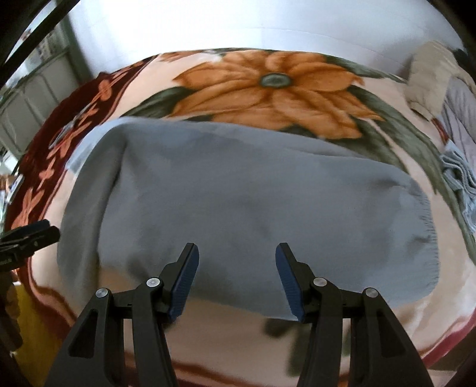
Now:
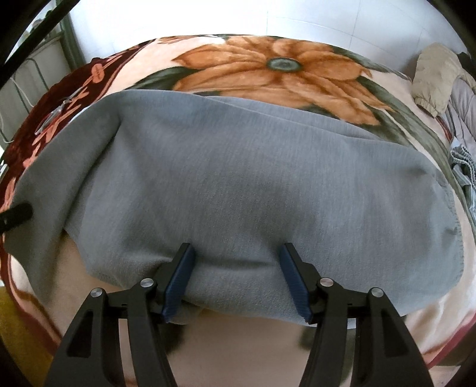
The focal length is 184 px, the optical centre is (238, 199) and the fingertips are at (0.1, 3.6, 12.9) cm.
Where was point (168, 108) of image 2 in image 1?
[166, 139]
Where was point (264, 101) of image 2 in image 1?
[248, 125]
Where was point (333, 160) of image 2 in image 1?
[303, 176]
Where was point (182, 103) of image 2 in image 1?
[177, 132]
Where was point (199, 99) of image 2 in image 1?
[190, 129]
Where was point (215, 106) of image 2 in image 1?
[203, 136]
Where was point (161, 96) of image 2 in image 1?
[160, 128]
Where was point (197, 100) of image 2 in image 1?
[188, 130]
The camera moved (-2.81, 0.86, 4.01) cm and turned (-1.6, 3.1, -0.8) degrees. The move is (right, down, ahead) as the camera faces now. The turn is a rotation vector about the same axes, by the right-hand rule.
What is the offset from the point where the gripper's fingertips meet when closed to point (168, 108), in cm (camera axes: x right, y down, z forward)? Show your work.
Match in image 1: (166, 139)
Lens distortion: too large to triangulate
Depth ≈ 15.4 cm
Right of the camera ≈ -6.8 cm
Down from the camera ≈ -8.8 cm
Offset = (right, down, depth) − fingertips = (-6.8, -8.8, 15.4) − (0.1, 3.6, 12.9) = (-6.9, -12.4, 2.5) cm
Would the fingertips close on that exact spot? no
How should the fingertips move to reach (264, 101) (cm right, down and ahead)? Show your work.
Match in image 1: (248, 125)
Lens distortion: too large to triangulate
Depth ≈ 20.6 cm
Right of the camera ≈ 3.3 cm
Down from the camera ≈ -12.4 cm
Offset = (right, down, depth) − fingertips = (3.3, -12.4, 20.6) − (0.1, 3.6, 12.9) = (3.2, -16.0, 7.7) cm
Would the fingertips close on that exact spot? no
